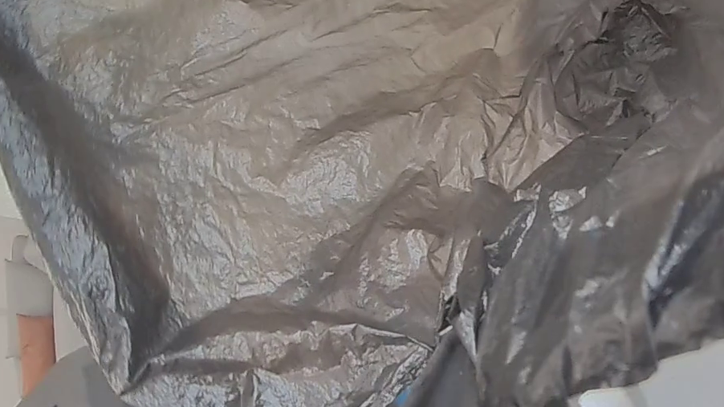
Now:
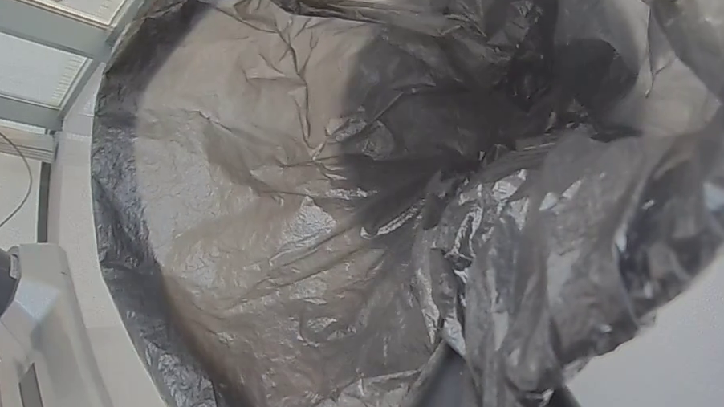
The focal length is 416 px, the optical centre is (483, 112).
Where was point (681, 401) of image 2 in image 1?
out of view
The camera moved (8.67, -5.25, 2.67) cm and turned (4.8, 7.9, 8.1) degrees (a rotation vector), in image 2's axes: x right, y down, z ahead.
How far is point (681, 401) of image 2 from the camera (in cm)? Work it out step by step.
Match in image 1: out of view, so can't triangulate
Depth ≈ 33.7 cm
